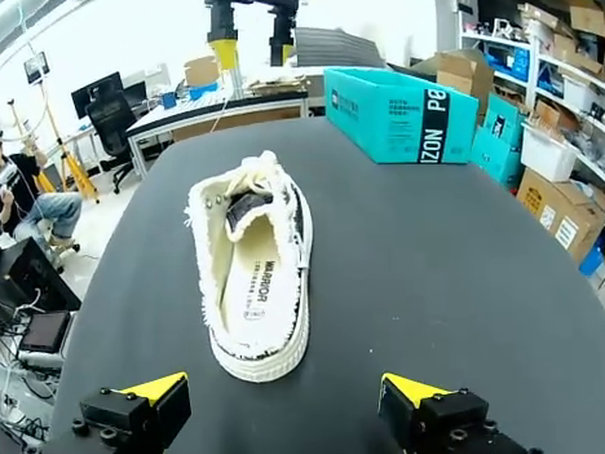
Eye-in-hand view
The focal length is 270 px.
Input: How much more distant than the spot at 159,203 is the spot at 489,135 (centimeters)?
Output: 89.9
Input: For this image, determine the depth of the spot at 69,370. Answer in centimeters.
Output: 16.9
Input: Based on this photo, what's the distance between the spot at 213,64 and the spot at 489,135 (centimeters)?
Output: 184.4
